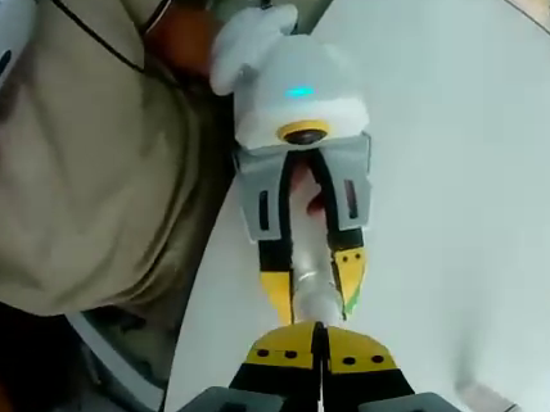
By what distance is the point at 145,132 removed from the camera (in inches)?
9.71

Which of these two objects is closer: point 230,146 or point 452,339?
point 452,339

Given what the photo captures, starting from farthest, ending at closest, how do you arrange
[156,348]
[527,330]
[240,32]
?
[156,348], [527,330], [240,32]

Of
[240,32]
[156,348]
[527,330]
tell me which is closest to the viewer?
[240,32]

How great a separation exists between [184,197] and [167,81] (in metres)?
0.147

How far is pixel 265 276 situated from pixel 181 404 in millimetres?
199

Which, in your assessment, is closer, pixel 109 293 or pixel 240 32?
pixel 240 32

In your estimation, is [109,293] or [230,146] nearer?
[109,293]

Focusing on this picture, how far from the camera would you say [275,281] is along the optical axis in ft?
0.606

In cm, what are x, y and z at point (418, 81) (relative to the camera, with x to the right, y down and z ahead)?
(15.3, -13.9, 24.9)

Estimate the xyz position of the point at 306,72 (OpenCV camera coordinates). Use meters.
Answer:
(0.013, -0.062, 0.117)

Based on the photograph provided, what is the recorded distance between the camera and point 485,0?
25.9 centimetres

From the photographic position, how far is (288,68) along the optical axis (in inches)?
4.62

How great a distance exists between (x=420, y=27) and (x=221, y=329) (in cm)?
41.4

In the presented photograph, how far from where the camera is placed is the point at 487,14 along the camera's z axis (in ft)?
0.835

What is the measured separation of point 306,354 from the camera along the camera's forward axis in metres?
0.081

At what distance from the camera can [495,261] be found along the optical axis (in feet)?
0.709

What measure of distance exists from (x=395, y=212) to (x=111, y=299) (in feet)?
1.032

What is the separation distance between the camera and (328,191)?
18.3cm

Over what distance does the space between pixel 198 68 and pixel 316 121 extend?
246 millimetres

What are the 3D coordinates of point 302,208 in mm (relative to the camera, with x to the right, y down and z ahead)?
(25, 2, 243)

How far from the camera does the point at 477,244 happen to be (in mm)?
221

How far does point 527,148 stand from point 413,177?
7.23 inches
